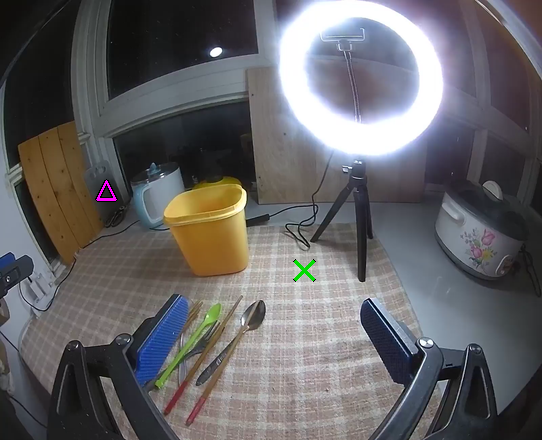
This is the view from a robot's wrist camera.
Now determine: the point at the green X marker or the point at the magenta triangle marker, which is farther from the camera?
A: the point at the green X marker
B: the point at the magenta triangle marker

B: the point at the magenta triangle marker

